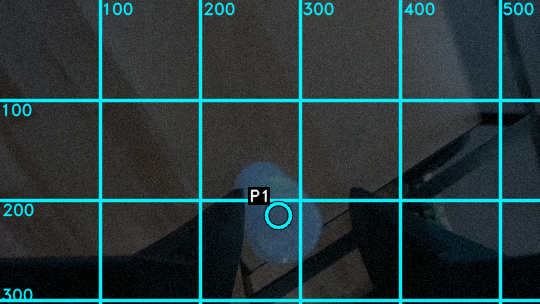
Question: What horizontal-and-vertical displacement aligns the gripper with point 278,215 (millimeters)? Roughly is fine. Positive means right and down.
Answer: (-10, 7)

